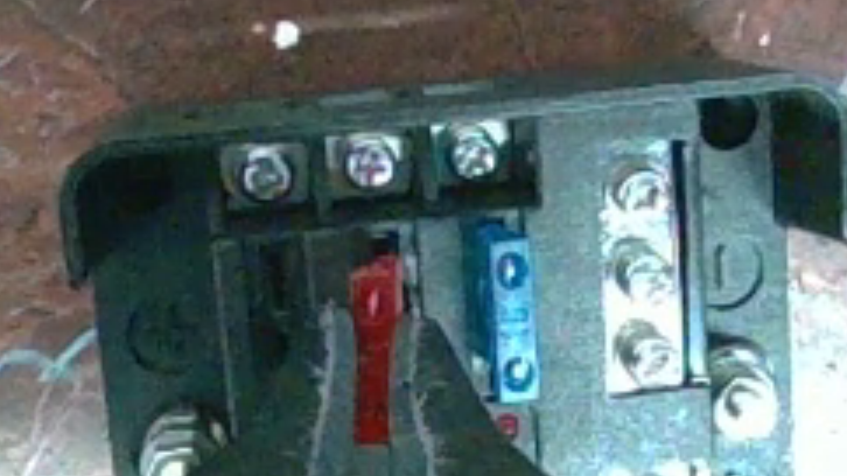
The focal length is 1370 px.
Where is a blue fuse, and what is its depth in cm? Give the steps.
Pixel: (502, 288)
Edge pixels: (496, 220), (510, 402)
Size in pixels = sqrt((510 - 496)^2 + (402 - 220)^2) = 183 px
Actual size ≈ 2.1 cm
Distance = focal length * actual size / size in pixels = 1370 * 2.1 / 183 = 15.7 cm
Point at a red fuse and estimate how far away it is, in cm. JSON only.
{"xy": [379, 288], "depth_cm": 15.3}
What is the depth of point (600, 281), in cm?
15.9
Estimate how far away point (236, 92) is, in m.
0.176
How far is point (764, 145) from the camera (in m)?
0.164
